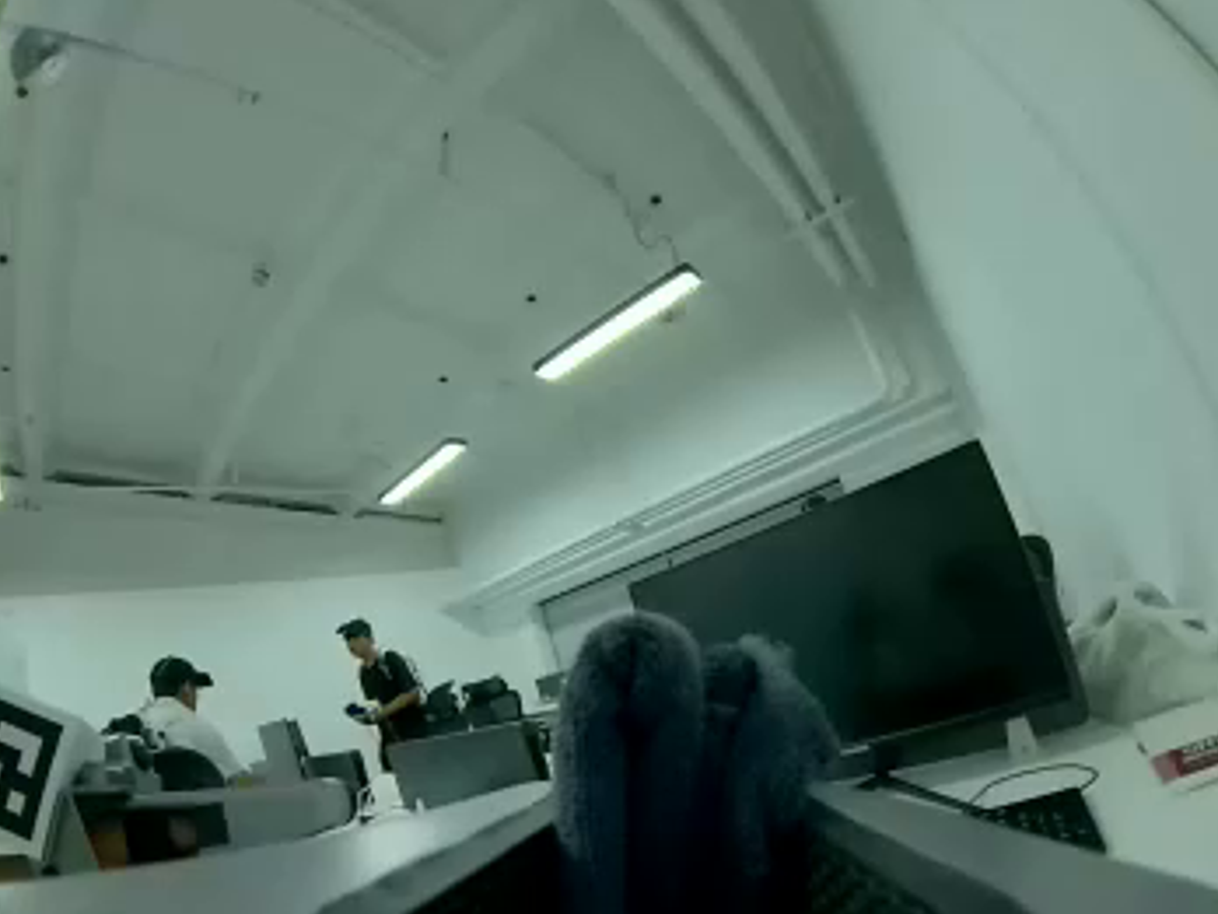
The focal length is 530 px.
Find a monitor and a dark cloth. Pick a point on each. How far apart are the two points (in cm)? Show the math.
Monitor: at (880, 604), depth ≈ 69.6 cm
Dark cloth: at (670, 796), depth ≈ 7.9 cm
Offset across the image ≈ 28.2 cm
Depth offset = 69.6 − 7.9 = 61.7 cm
Distance = √(offset across the image² + depth offset²) = √(28.2² + 61.7²) = 67.8 cm
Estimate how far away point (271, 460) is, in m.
4.016
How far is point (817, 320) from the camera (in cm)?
368.4
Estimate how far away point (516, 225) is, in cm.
272.2
